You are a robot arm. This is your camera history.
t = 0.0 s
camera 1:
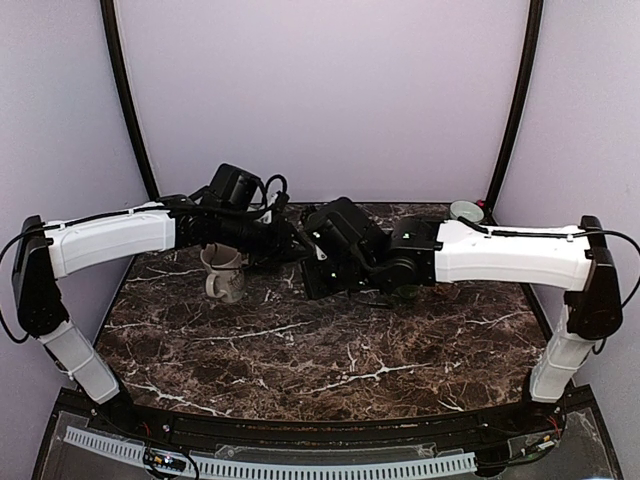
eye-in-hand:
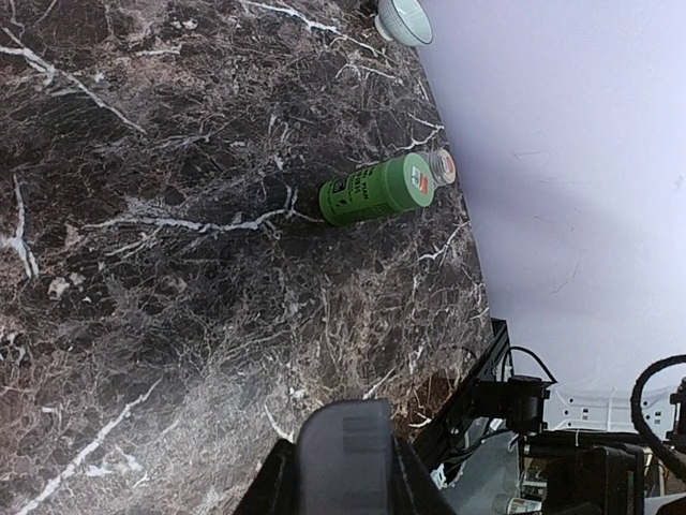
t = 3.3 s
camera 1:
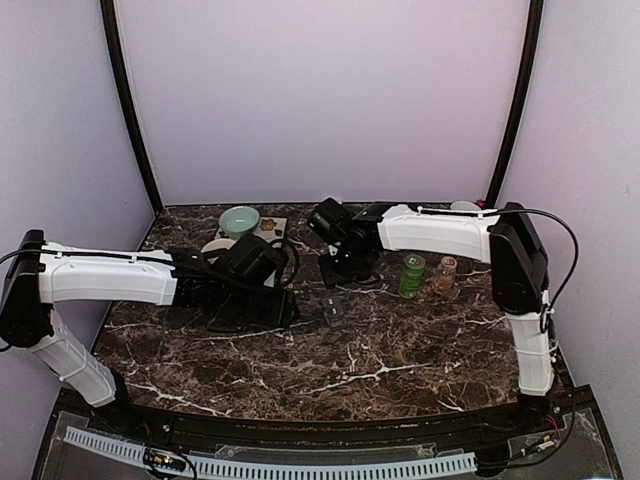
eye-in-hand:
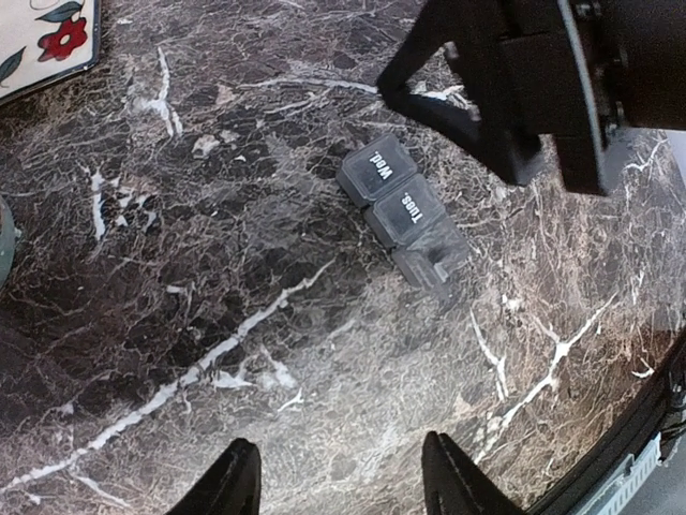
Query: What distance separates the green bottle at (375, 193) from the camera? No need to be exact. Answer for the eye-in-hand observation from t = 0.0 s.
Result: The green bottle at (375, 193) lies at roughly 32 cm from the camera.
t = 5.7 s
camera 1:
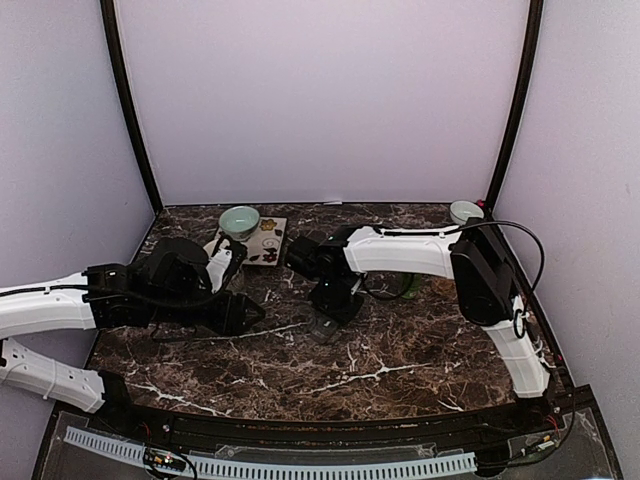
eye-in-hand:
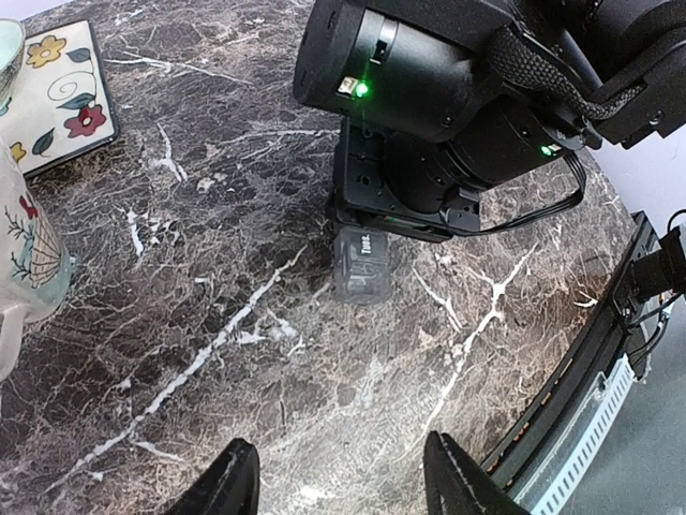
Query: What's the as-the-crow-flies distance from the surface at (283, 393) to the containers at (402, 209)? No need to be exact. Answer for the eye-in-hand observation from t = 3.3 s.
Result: The Euclidean distance from the surface at (283, 393) to the containers at (402, 209) measures 12 cm.
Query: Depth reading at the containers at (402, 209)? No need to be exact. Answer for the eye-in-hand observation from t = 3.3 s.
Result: The camera depth at the containers at (402, 209) is 20 cm.
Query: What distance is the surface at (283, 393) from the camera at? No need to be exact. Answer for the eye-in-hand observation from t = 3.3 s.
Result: The surface at (283, 393) sits 19 cm from the camera.
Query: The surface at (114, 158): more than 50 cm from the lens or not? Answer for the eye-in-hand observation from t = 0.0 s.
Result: no
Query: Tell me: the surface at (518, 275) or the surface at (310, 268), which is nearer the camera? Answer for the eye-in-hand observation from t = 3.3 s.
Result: Of the surface at (518, 275) and the surface at (310, 268), nearest the camera position is the surface at (310, 268).
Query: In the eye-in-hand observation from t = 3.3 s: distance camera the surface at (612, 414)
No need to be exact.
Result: From the lens, the surface at (612, 414) is about 26 cm away.
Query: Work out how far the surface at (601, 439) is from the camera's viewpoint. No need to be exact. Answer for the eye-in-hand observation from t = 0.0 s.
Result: The surface at (601, 439) is at a depth of 59 cm.
